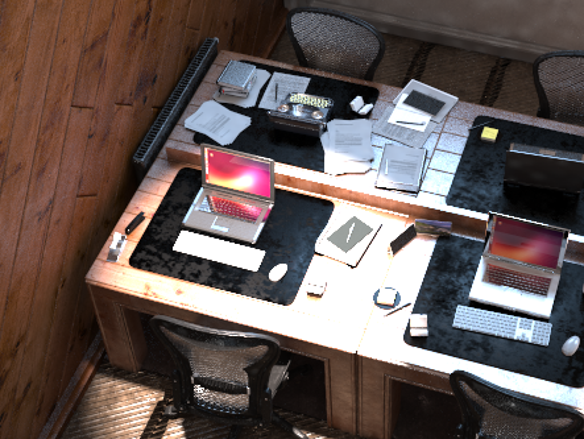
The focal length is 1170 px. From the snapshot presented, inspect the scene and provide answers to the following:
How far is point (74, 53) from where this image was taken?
17.2 ft

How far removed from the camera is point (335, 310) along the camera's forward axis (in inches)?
215

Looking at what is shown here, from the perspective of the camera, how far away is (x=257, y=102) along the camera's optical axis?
6375mm

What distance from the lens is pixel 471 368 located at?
17.1ft

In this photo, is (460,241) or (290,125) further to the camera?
(290,125)

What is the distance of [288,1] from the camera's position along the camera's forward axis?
310 inches

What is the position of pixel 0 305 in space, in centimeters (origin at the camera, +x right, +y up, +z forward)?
(-126, -37, 516)

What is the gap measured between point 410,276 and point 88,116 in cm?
169

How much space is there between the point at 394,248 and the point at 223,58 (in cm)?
170

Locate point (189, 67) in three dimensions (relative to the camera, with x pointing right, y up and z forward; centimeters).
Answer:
(-56, 84, 648)

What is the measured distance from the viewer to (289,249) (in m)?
5.69

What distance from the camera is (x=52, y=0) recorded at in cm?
496

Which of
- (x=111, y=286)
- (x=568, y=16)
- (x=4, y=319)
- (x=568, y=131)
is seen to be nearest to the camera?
(x=4, y=319)

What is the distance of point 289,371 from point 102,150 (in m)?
1.46

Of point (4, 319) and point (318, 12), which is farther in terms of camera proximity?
point (318, 12)

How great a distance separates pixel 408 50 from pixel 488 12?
0.59m

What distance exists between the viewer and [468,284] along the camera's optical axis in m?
5.50

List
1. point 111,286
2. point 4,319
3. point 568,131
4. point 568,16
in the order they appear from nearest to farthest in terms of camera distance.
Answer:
point 4,319 → point 111,286 → point 568,131 → point 568,16

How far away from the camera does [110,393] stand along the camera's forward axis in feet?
20.0

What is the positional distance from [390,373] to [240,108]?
1809 millimetres

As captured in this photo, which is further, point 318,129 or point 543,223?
point 318,129

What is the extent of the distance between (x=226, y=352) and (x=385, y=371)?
0.75 metres

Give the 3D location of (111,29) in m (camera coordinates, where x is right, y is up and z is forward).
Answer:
(-0.85, 0.89, 5.55)
